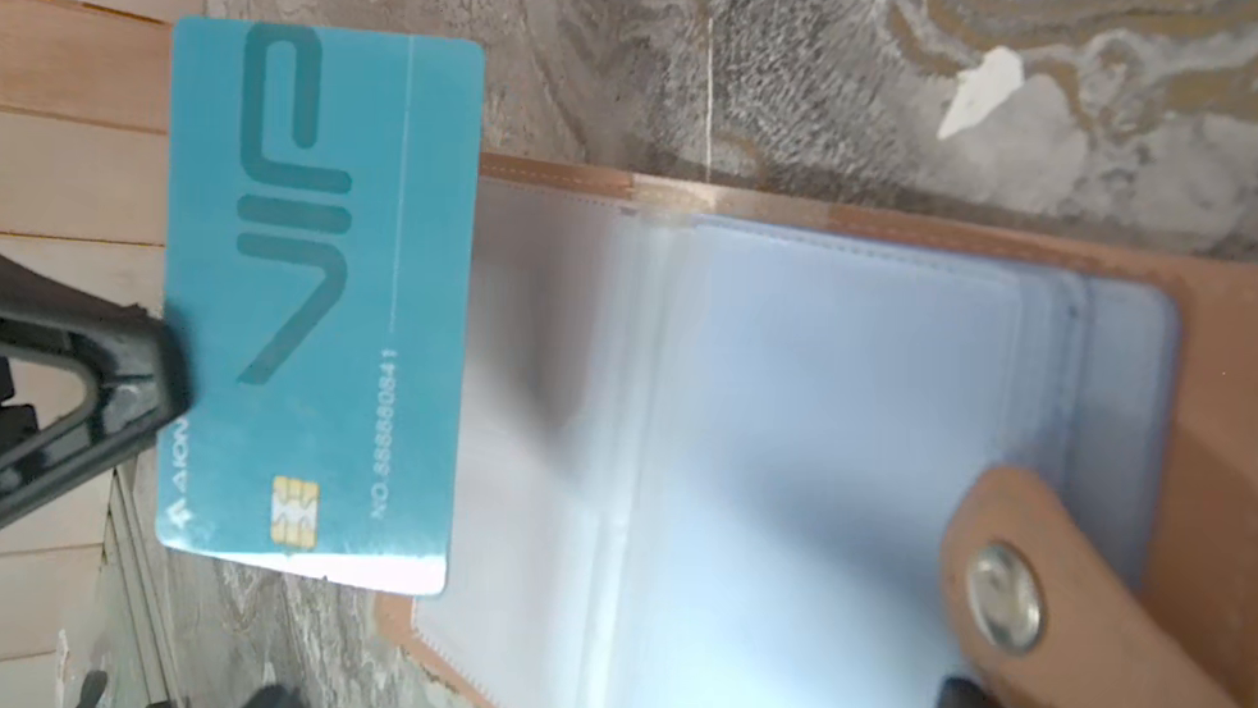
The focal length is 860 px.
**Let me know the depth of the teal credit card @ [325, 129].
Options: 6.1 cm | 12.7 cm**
12.7 cm

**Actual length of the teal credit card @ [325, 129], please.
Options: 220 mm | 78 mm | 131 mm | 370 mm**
78 mm

